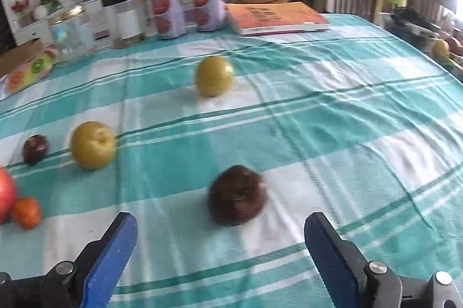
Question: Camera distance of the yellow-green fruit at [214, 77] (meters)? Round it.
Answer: 0.29

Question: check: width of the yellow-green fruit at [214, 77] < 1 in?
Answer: No

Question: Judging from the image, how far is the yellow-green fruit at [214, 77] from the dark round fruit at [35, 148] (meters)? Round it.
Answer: 0.24

